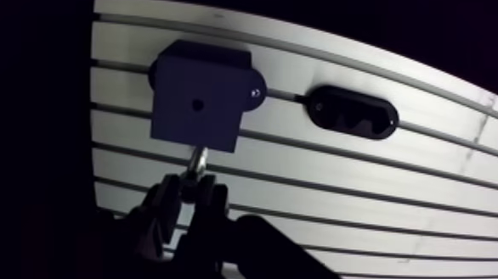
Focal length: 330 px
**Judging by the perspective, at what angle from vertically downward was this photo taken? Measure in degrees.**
26

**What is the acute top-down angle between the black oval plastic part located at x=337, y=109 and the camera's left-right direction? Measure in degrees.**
5

